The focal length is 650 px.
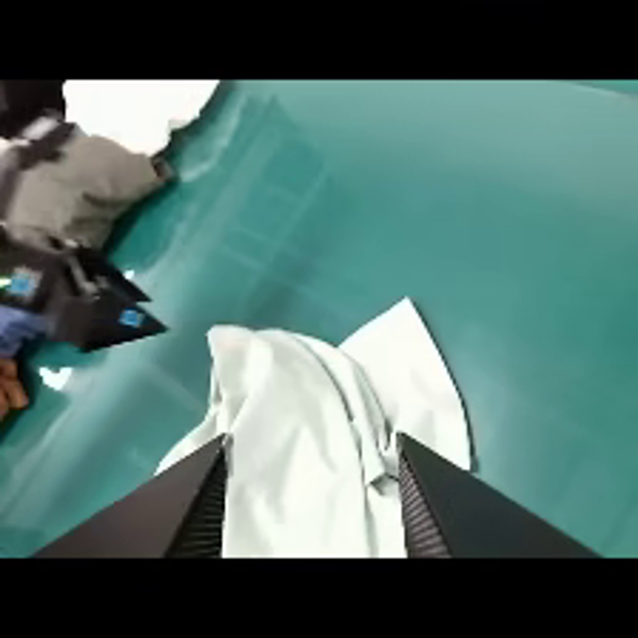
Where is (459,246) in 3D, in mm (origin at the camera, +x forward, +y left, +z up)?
(580, -163, 96)

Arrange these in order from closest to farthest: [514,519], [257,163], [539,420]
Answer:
1. [514,519]
2. [539,420]
3. [257,163]

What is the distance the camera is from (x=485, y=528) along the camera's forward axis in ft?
0.389

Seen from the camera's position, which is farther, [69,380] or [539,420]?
[69,380]

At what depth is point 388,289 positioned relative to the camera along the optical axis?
1.968 ft

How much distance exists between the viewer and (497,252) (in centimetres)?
56.3

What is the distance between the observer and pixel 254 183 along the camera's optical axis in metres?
0.717

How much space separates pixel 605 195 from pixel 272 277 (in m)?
0.307

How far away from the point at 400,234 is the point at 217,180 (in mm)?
242

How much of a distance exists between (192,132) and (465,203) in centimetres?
36.2

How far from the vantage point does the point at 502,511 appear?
0.409 ft

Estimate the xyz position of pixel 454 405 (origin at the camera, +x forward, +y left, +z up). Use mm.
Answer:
(520, -141, -41)

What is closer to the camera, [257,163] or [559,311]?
[559,311]

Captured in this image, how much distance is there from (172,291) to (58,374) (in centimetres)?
17.4

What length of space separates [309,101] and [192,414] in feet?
1.200

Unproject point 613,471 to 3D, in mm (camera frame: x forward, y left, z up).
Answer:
(472, -242, -84)

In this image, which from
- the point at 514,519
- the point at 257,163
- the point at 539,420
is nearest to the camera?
the point at 514,519

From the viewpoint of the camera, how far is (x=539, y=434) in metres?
0.502

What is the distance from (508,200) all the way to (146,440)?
0.418m

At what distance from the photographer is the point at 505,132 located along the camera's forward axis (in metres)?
0.597

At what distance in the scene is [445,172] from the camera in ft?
2.007

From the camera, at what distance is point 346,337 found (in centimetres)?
60.3
